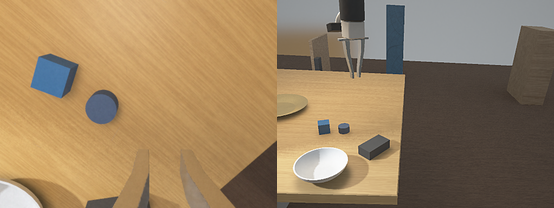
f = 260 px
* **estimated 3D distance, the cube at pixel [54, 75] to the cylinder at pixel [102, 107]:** 5.9 centimeters
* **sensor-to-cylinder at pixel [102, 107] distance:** 28.3 centimeters
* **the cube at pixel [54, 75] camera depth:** 26.3 centimeters
